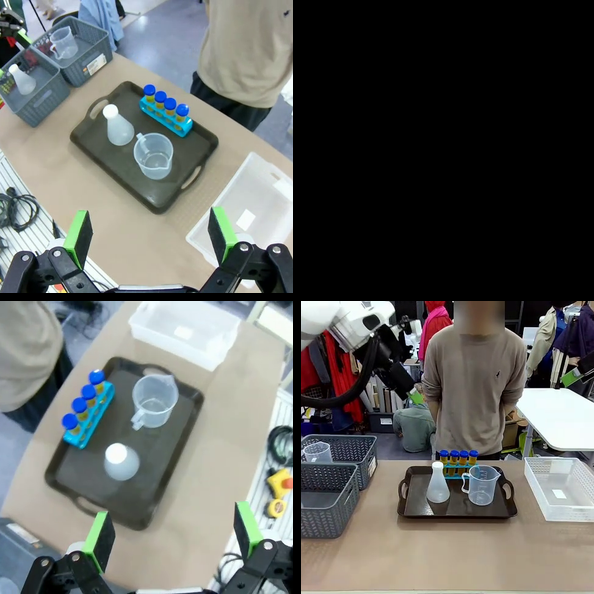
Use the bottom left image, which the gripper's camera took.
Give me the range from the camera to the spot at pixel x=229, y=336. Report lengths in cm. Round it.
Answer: approx. 60 cm
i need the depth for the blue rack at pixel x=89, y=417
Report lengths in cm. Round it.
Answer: approx. 51 cm
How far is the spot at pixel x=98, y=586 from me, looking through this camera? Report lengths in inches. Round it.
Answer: approx. 3 in
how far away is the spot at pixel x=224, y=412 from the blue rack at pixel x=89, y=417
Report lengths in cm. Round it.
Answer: approx. 36 cm
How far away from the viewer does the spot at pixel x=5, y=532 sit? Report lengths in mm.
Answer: approx. 398 mm
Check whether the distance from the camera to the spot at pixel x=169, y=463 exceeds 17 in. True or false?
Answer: true
